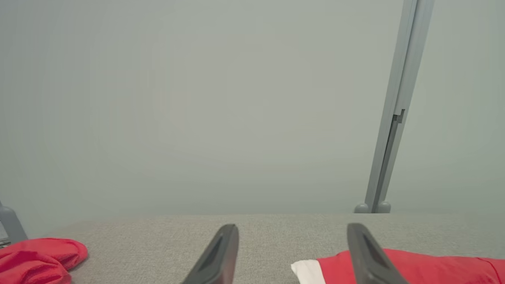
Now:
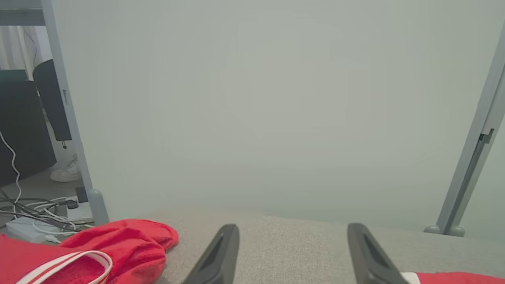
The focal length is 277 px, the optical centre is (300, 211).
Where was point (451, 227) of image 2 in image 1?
[378, 203]
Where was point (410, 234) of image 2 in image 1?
[328, 218]
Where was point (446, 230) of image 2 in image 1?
[375, 206]
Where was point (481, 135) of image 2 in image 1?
[394, 116]
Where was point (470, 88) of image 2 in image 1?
[378, 72]
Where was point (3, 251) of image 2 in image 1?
out of view
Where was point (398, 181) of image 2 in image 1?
[324, 166]
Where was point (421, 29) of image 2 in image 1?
[326, 17]
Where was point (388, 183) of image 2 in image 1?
[315, 168]
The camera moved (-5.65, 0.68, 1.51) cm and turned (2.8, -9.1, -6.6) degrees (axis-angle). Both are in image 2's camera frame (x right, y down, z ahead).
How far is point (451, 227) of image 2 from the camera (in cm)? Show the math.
In image 1: (378, 203)
Lens distortion: small
Corrected for the turn = (378, 203) rotated by (-2.8, 9.1, 6.6) degrees = (428, 229)
Parallax in x = 428 - 451 = -23 px
Pixels from centre = 428 - 300 = 128 px
Depth = (focal length * move right - pixels from centre * move ahead) / parallax = (277 * (-5.65) - 128 * 1.51) / (-23) = (-1565.05 - 193.28) / (-23) = -1758.33 / (-23) = 76.4 cm
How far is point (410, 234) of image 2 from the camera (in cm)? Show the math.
In image 1: (328, 218)
Lens distortion: small
Corrected for the turn = (328, 218) rotated by (-2.8, 9.1, 6.6) degrees = (372, 238)
Parallax in x = 372 - 410 = -38 px
Pixels from centre = 372 - 300 = 72 px
Depth = (focal length * move right - pixels from centre * move ahead) / parallax = (277 * (-5.65) - 72 * 1.51) / (-38) = (-1565.05 - 108.72) / (-38) = -1673.77 / (-38) = 44.0 cm
